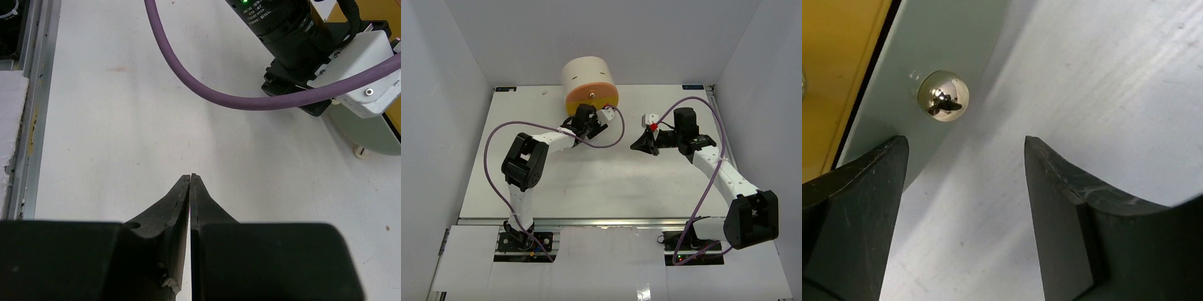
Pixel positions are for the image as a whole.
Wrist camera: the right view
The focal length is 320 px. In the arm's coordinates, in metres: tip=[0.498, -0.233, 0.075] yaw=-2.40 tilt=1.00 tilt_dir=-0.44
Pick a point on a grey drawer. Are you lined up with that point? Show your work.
Grey drawer: pixel (956, 6)
Spot straight below the gripper: (1011, 136)
Offset right in the image ≈ 0.007 m (as if seen from straight overhead; perspective puts the point's pixel left of the landing spot)
Offset up in the image ≈ 0.058 m
Image right, in the arm's axes = (cos(yaw), sin(yaw)) = (cos(-2.40), sin(-2.40)) = (-0.737, -0.675)
Image up, in the arm's axes = (-sin(yaw), cos(yaw)) = (0.675, -0.737)
Move = offset right × image right + offset up × image up = 0.007 × (-0.737, -0.675) + 0.058 × (0.675, -0.737) = (0.034, -0.047) m
Target = tip + move = (0.498, -0.233) + (0.034, -0.047) = (0.532, -0.280) m
Length of the move = √(0.034² + (-0.047)²) = 0.058 m
Lined up (within 0.02 m)? 0.058 ≥ 0.02, so no
